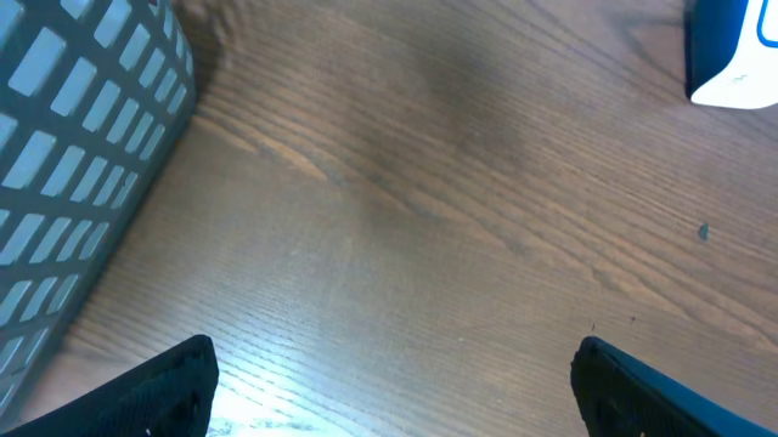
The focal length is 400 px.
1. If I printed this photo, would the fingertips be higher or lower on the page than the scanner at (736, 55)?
Lower.
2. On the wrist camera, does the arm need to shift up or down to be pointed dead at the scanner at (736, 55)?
Up.
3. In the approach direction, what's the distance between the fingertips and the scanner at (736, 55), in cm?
Roughly 27.9 centimetres.
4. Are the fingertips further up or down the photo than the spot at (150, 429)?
Up.
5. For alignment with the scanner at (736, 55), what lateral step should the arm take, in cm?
28.3 centimetres right.
